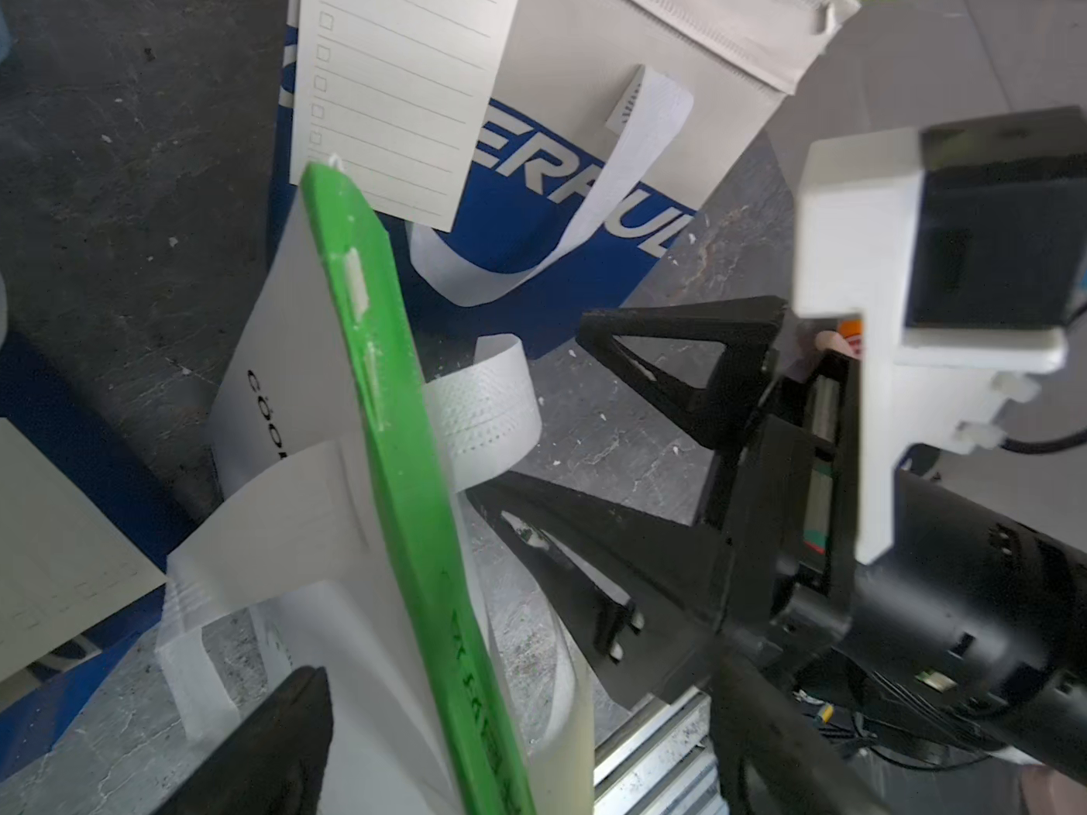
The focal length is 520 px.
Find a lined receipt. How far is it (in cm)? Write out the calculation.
Pixel: (405, 25)
Opposite edges: (299, 43), (490, 97)
Size in the image = sqrt((490 - 299)^2 + (97 - 43)^2) = 198 px
Physical size: about 7.0 cm
Distance from the camera = focal length * physical size / size in the image = 520 * 7.0 / 198 = 18.4 cm
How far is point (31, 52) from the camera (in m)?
0.313
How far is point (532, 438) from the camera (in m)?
0.145
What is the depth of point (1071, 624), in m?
0.132
